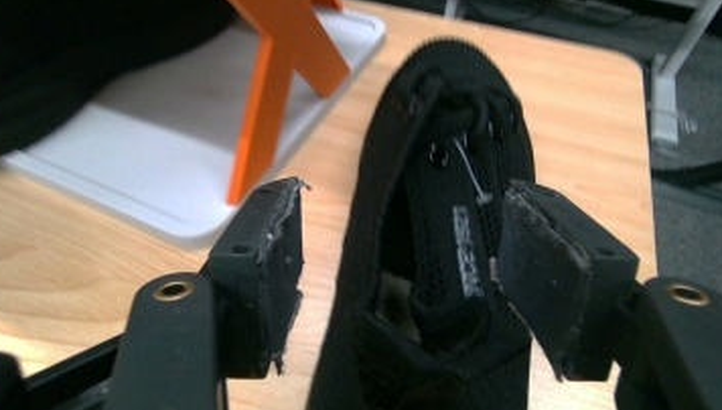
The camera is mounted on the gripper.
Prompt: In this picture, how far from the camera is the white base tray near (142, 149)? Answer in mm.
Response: Roughly 279 mm.

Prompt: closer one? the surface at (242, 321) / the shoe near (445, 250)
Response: The nearer one is the surface at (242, 321).

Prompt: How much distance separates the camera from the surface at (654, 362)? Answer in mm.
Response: Depth: 62 mm.

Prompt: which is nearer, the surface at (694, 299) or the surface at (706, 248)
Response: I'd say the surface at (694, 299).

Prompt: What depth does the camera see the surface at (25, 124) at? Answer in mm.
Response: Depth: 269 mm.

